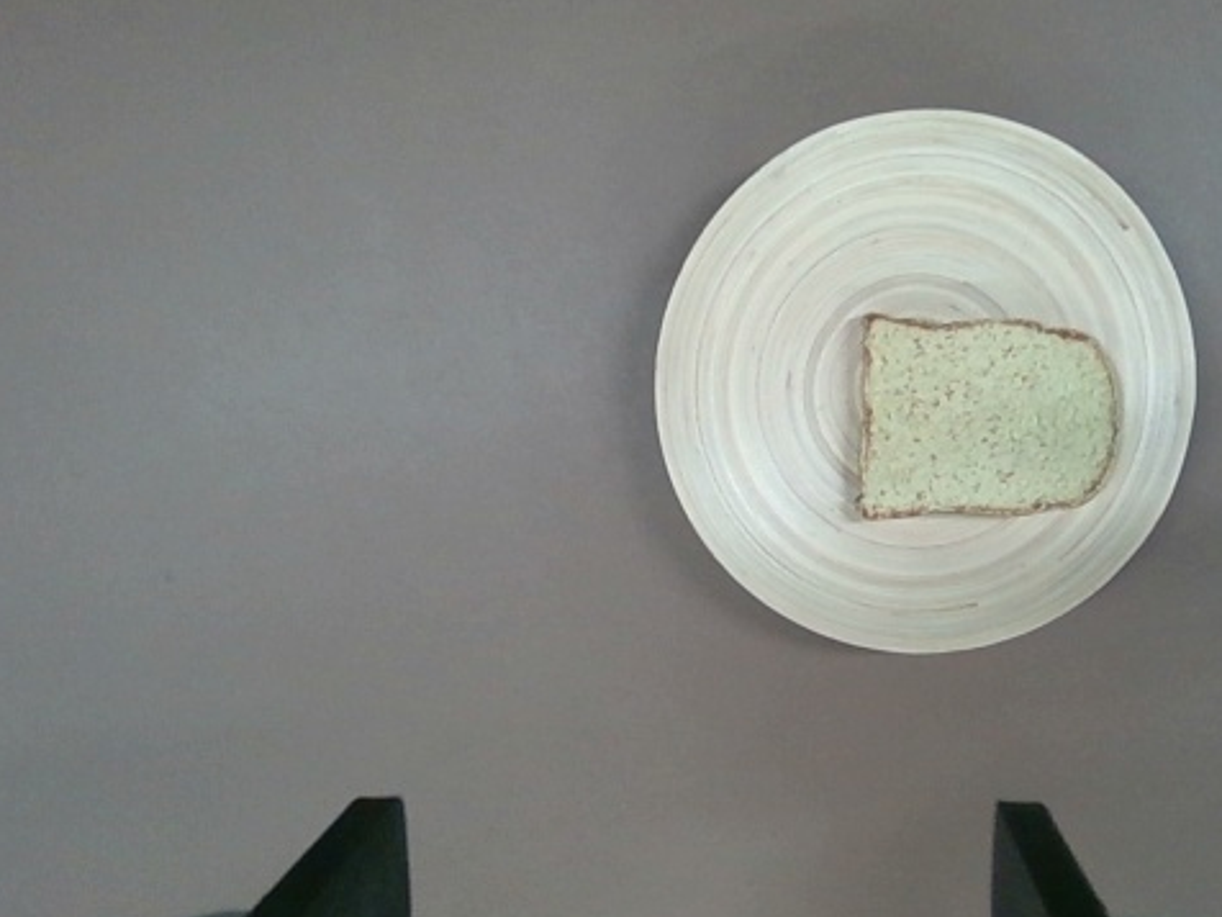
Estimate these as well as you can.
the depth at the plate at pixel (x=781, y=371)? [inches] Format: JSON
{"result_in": 22.7}
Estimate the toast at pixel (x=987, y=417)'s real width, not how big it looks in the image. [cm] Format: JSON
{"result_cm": 14.1}
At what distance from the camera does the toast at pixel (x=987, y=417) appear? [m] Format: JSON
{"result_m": 0.561}
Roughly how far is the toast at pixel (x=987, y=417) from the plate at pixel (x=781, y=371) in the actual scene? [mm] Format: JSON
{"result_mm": 120}
